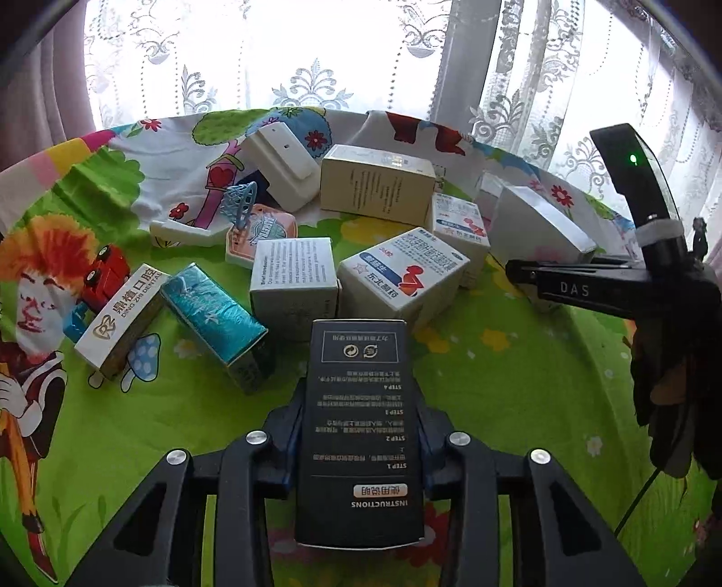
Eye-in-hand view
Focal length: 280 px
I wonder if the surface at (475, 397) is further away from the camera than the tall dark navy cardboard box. yes
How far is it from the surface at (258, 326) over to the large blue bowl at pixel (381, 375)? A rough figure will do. I can't answer that: there isn't a large blue bowl in the photo.
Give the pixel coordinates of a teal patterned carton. (212, 316)
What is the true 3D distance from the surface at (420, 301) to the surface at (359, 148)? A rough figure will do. 18 centimeters
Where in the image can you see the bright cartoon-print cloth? (497, 375)
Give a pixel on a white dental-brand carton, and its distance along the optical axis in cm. (120, 316), 12 centimeters
